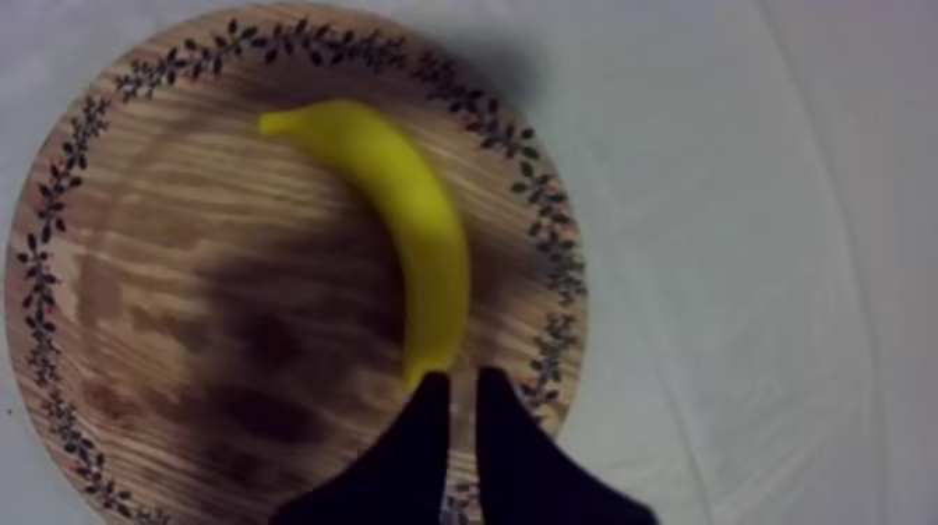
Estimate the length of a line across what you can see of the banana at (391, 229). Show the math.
True size ≈ 12.6 cm
Opposite edges: (320, 103), (460, 349)
Size in the image = √((460 - 320)² + (349 - 103)²) = 283 px
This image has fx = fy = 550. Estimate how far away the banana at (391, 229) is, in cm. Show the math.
Distance = focal length · true size / size in the image = 550 · 12.6 / 283 = 24.5 cm
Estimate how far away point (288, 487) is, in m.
0.247
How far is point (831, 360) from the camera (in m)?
0.355
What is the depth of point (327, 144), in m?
0.227
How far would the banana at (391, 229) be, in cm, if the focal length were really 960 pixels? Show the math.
Distance = focal length · true size / size in the image = 960 · 12.6 / 283 = 42.7 cm
